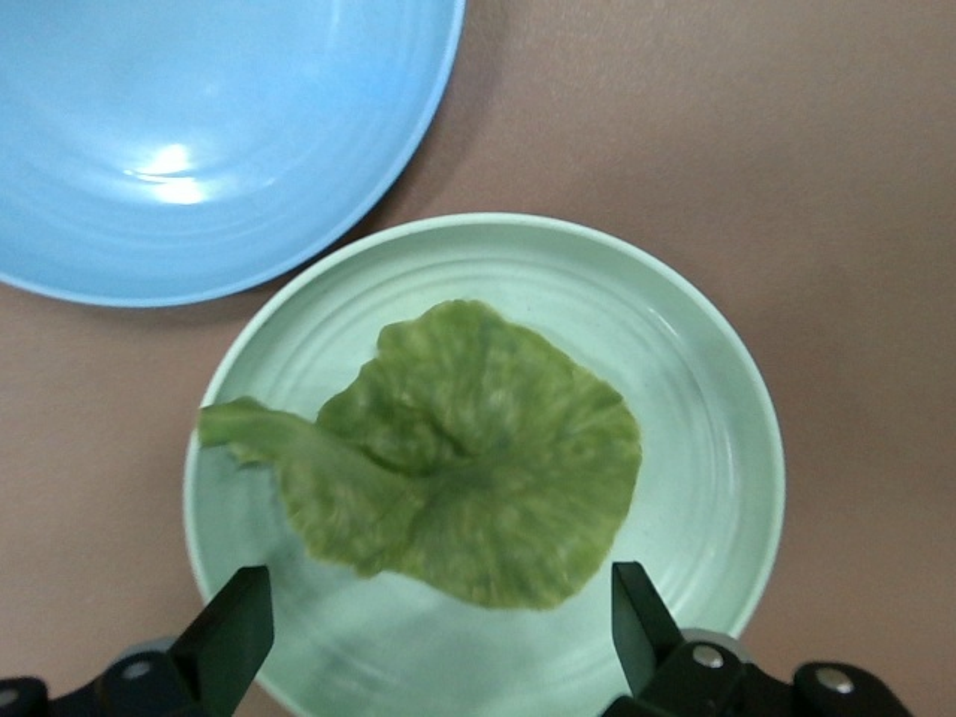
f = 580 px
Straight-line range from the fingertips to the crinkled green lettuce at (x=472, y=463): 46 millimeters.
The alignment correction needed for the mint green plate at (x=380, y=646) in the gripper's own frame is 27 millimeters left and 54 millimeters down.
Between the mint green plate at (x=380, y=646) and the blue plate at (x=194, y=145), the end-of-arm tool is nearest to the mint green plate.
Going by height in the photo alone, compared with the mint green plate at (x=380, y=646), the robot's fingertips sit higher.
